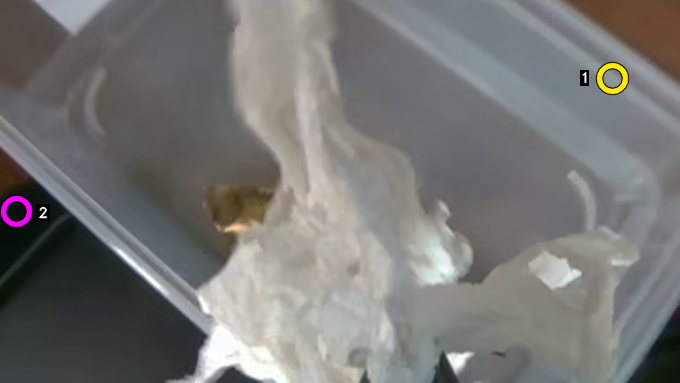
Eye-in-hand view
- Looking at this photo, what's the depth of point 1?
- 9.7 inches
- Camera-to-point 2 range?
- 13.5 inches
